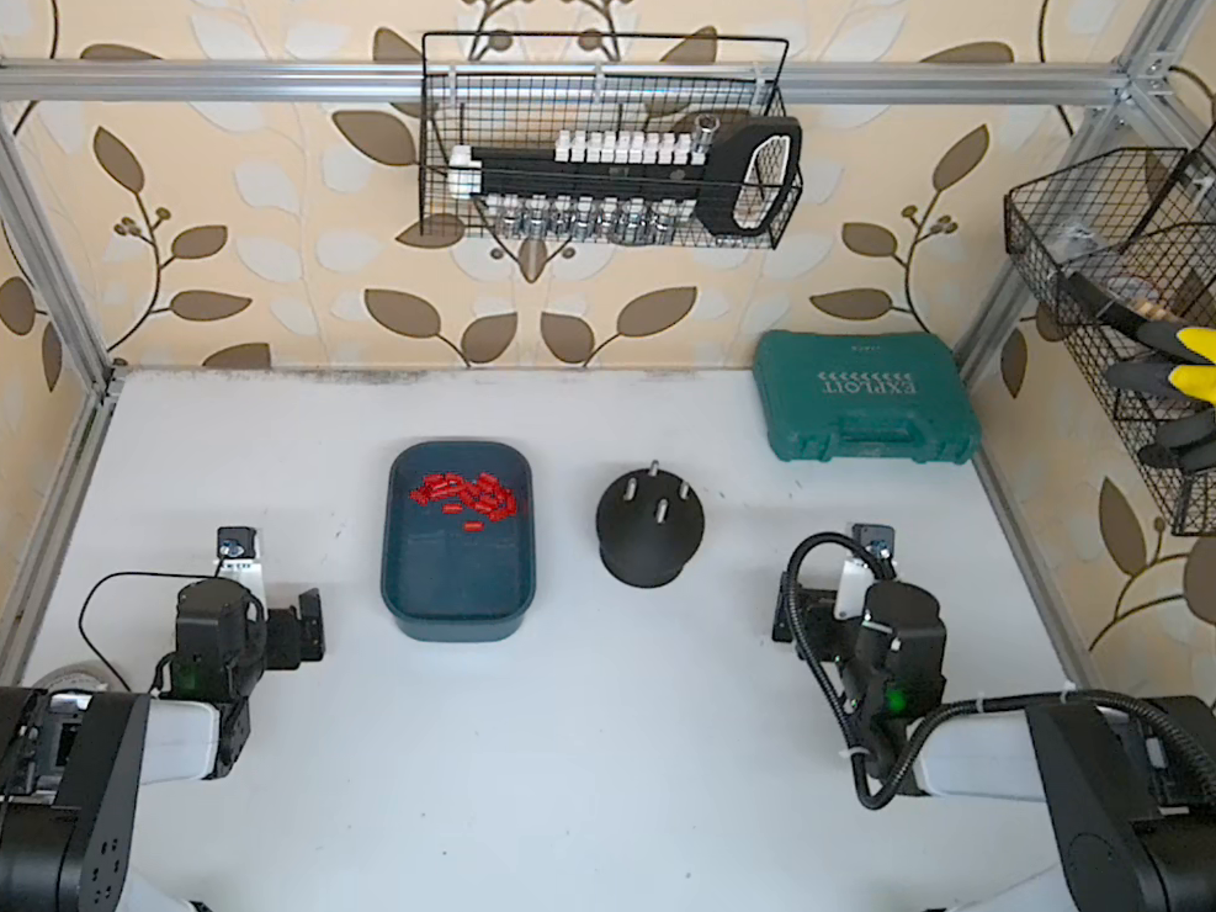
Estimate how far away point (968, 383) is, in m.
1.245
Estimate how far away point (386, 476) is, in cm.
104.3
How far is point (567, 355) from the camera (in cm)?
126.3
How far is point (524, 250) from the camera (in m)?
1.122
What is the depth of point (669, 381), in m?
1.221
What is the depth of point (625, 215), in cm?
88.8
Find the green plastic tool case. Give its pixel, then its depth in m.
(891, 394), 1.137 m
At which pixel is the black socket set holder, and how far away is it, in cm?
(637, 184), 86.0 cm
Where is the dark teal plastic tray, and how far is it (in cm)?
(433, 581), 113.7 cm
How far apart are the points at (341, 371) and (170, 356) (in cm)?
23.7
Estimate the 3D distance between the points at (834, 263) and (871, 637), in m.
0.564
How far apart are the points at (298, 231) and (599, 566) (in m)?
0.538
